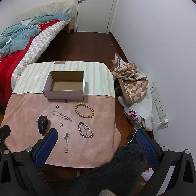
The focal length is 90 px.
Tell me how far into the scene the cardboard box near <64, 95> sits, measured from the camera. Close to 37.8 cm.
Depth check: which is nearer the camera, the spot at pixel <140, 143> or the spot at pixel <124, 140>? The spot at pixel <140, 143>.
Tell me which of the spot at pixel <175, 79> and the spot at pixel <24, 124> sits nearer to the lens. the spot at pixel <24, 124>
Find which of the spot at pixel <70, 162> and the spot at pixel <70, 171> lies farther from the camera. I think the spot at pixel <70, 171>.
How far is the spot at pixel <152, 32> from where the picture was taken? 66.2 cm from the camera.
How far is the cardboard box near <64, 95> away from the spot at pixel <152, 32>? 101.6 cm
I want to know how far the spot at pixel <24, 124> is from the spot at pixel <140, 143>. Around 43.9 cm.
